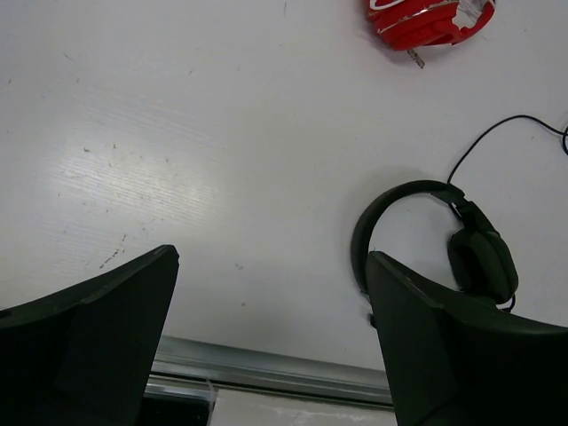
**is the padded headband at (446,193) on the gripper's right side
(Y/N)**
Y

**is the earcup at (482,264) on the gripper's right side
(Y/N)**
Y

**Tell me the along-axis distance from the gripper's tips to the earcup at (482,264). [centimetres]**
about 12.2 centimetres

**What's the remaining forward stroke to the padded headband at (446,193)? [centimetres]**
about 19.6 centimetres

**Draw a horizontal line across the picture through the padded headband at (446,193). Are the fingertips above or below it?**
below

